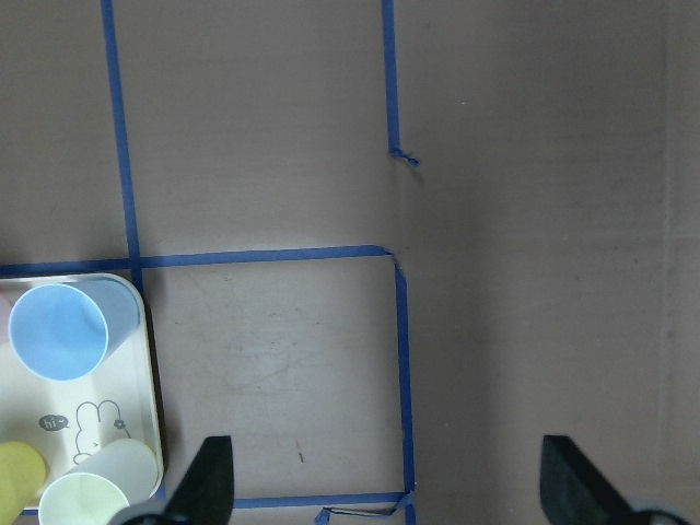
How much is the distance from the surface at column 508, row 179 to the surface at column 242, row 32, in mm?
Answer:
Close to 263mm.
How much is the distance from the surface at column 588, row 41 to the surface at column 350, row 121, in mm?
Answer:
Close to 215mm.
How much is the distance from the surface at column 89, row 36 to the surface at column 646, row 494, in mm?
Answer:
Close to 661mm.
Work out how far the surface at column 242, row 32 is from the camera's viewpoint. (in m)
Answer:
0.434m or so.
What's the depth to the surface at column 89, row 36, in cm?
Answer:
Estimated at 43.5cm.
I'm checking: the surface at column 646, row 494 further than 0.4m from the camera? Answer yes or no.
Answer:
Yes
